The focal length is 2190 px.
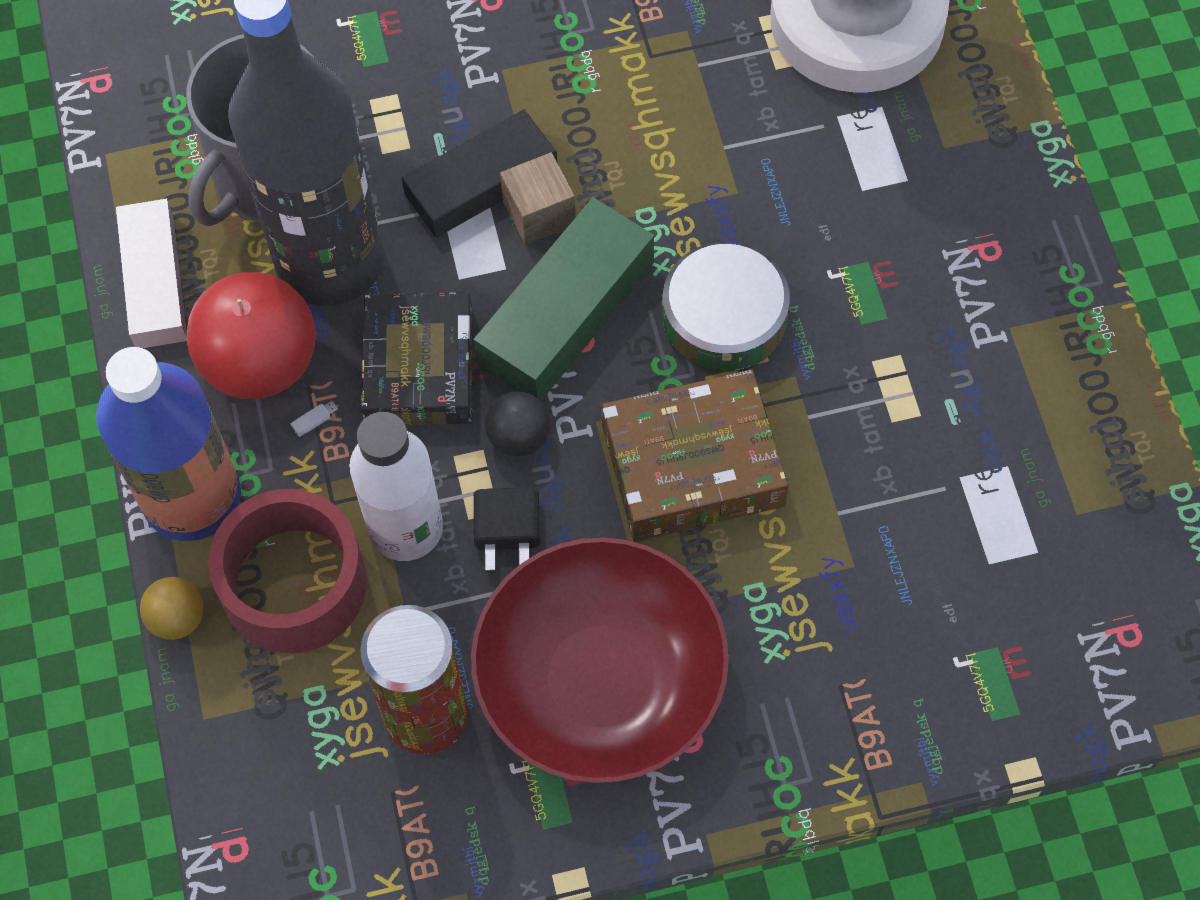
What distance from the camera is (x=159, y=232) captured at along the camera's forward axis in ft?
4.941

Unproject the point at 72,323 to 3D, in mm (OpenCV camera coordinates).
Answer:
(-530, -127, 2201)

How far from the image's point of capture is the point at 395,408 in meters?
1.442

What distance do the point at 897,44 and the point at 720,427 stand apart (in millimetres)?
325

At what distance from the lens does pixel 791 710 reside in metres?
1.380

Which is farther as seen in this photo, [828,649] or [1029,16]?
[1029,16]

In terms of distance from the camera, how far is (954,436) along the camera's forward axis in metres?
1.456

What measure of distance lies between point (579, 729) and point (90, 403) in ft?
3.139

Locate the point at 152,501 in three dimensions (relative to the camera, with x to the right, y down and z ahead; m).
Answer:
(-0.282, 0.032, 1.378)

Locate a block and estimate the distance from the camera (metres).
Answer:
(151, 274), 1.493 metres

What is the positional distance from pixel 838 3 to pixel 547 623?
1.579ft

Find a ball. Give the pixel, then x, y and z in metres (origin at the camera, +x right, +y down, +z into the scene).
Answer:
(517, 424), at (-0.054, -0.017, 1.421)

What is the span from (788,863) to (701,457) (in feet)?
2.191

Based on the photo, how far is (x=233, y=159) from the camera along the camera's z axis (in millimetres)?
1460

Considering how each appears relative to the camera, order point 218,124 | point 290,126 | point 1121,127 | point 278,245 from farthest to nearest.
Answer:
1. point 1121,127
2. point 218,124
3. point 278,245
4. point 290,126

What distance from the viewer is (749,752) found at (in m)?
1.369

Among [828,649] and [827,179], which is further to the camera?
[827,179]

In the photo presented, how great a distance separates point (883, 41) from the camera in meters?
1.545

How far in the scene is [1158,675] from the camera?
138.6 cm
